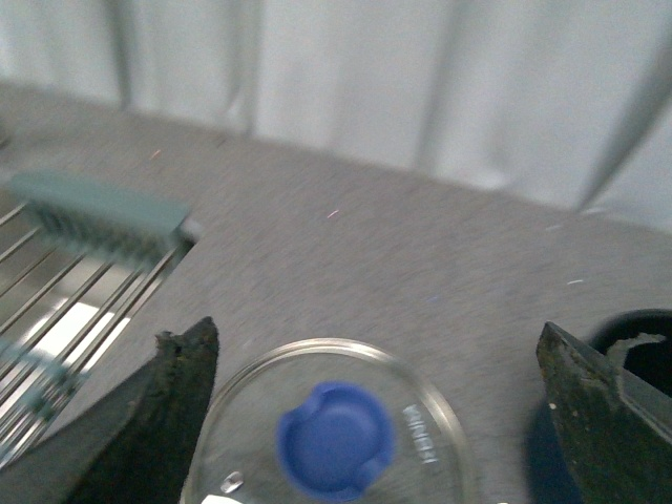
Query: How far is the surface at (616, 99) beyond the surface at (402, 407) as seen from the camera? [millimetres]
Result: 99
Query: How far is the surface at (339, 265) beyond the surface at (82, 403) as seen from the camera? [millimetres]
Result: 104
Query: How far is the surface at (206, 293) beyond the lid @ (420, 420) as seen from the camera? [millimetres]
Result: 73
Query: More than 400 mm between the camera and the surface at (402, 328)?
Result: no
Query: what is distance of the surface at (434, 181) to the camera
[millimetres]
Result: 487
